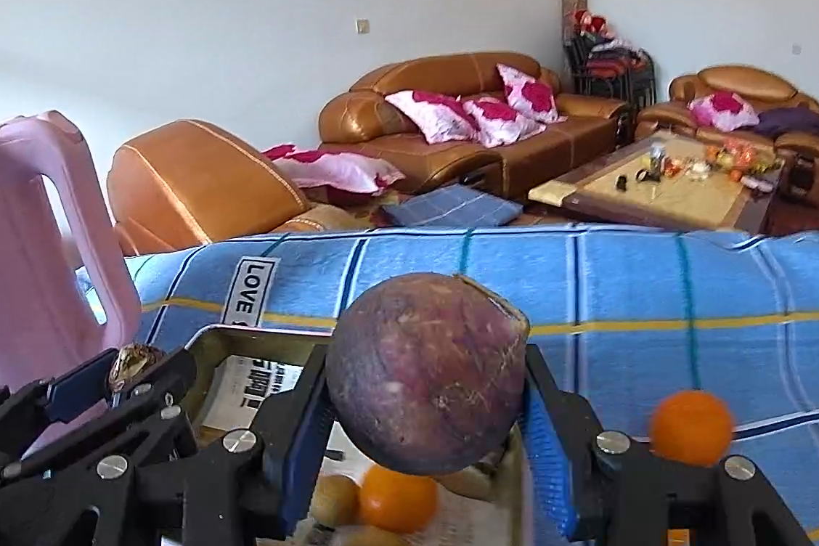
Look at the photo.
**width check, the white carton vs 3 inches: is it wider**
not in the image

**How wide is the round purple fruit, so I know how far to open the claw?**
around 1.9 inches

